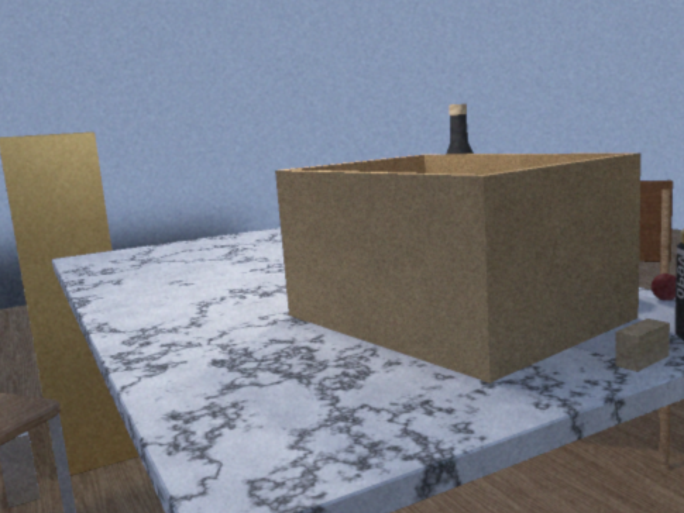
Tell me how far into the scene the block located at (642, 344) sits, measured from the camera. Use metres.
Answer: 0.693
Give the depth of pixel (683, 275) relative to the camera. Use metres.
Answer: 0.751
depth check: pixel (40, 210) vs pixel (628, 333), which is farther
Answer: pixel (40, 210)
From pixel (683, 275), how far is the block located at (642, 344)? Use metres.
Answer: 0.119
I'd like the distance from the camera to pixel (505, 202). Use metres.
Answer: 0.681
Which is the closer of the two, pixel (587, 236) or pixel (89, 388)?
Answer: pixel (587, 236)
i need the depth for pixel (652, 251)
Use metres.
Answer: 2.237
